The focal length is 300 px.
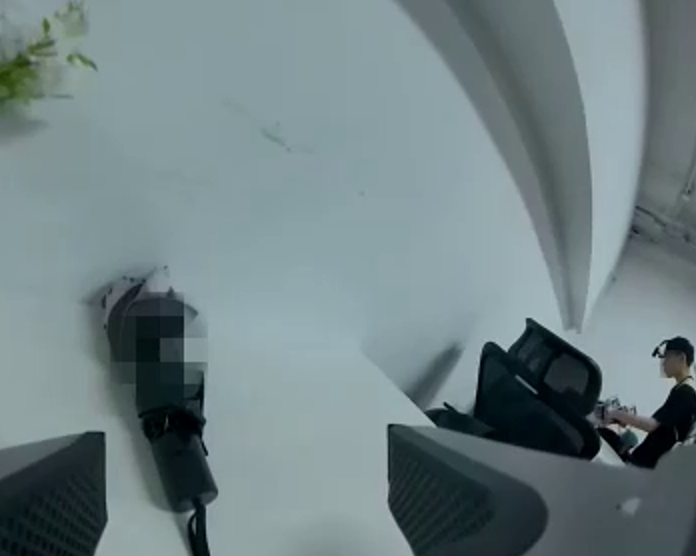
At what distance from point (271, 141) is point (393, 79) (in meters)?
0.226

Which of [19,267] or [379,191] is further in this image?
[379,191]

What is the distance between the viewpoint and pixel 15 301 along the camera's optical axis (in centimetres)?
19.0

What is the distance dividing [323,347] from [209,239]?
317 mm

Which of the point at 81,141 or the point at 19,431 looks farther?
the point at 81,141

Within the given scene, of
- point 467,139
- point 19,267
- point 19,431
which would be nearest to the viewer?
point 19,431

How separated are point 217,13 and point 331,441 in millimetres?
500

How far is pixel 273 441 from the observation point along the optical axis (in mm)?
279

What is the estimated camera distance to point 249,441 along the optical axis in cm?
25.8

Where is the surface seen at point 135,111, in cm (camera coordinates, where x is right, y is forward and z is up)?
(-20.3, 23.2, 17.7)

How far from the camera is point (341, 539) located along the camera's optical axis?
21.7cm

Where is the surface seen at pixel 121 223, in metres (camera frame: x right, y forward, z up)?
(-0.244, 0.266, 0.065)

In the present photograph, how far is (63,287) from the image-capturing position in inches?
9.47

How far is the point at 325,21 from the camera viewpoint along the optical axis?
324 mm

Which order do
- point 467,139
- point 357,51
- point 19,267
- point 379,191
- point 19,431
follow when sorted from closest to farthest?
point 19,431, point 19,267, point 357,51, point 379,191, point 467,139

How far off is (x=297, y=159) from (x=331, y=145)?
0.057 metres

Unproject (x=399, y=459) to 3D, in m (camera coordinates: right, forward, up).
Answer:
(0.017, 0.082, -0.051)

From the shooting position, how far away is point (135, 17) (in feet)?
0.627

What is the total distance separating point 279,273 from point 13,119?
385 millimetres

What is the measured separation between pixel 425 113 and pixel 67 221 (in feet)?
1.818

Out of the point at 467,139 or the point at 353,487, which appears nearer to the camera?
the point at 353,487

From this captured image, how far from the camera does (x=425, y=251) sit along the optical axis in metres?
0.671

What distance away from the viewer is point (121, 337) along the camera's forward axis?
0.220 metres
